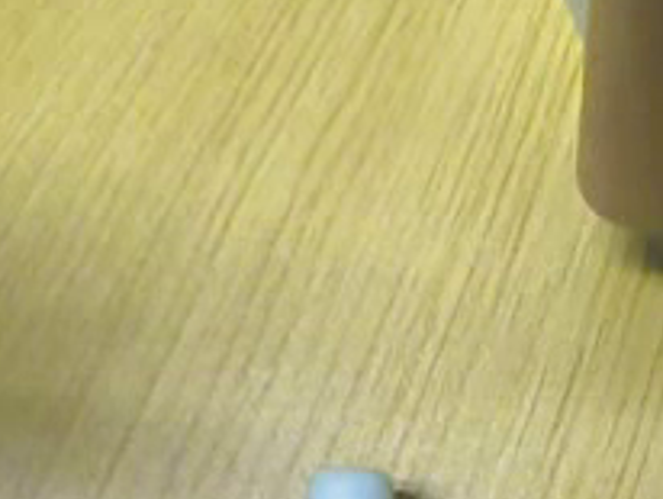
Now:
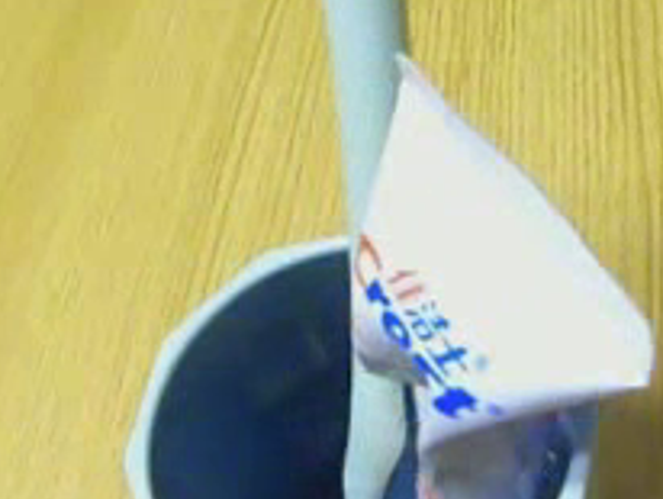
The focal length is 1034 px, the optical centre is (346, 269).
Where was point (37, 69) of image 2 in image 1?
out of view
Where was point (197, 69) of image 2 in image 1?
out of view
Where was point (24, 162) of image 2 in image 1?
out of view
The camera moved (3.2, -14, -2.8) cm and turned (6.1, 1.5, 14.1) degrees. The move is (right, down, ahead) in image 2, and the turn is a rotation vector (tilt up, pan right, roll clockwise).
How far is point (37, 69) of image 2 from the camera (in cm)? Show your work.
Match in image 1: out of view, so can't triangulate
Depth by eye: about 38.8 cm
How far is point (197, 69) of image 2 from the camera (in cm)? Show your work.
Match in image 1: out of view, so can't triangulate
Depth by eye: about 36.3 cm
